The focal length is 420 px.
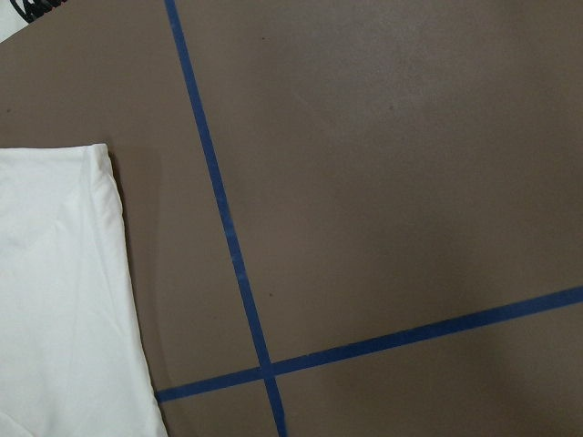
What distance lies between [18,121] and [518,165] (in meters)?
0.475

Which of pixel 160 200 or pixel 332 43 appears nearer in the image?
pixel 332 43

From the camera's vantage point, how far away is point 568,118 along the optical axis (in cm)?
28.2

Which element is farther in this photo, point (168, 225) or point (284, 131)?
point (168, 225)

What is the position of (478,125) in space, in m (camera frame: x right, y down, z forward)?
(0.132, -0.066, 0.300)

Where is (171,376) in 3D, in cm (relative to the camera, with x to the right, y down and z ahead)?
(-10.5, 13.8, 36.5)

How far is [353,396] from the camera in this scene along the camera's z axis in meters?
0.315

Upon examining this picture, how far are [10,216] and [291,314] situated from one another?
32.1 centimetres

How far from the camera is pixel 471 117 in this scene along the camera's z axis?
0.302 m

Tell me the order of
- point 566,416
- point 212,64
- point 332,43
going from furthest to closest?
point 212,64
point 332,43
point 566,416

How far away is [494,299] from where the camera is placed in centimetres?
29.0

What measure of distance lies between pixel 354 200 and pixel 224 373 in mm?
178

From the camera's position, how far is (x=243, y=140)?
1.173ft

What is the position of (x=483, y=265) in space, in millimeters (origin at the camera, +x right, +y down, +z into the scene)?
(133, 34, 293)

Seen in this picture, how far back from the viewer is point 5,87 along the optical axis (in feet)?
1.484

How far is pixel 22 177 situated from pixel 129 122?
14.1 cm

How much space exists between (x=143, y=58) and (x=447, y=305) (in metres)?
0.343

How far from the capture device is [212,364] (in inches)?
13.90

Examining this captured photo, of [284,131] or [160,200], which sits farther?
[160,200]

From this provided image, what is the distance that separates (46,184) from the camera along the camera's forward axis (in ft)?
1.393

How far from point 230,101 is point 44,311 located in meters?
0.274

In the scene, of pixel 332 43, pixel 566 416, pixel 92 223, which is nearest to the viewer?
pixel 566 416

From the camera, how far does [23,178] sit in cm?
43.5
